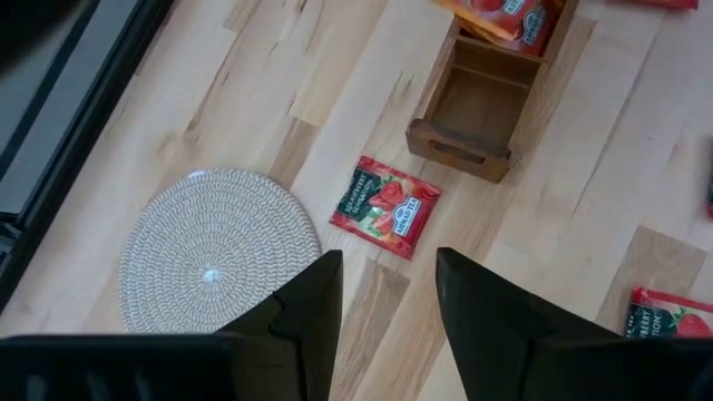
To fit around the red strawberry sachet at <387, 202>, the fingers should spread 70 millimetres.
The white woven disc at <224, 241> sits 323 millimetres from the camera.
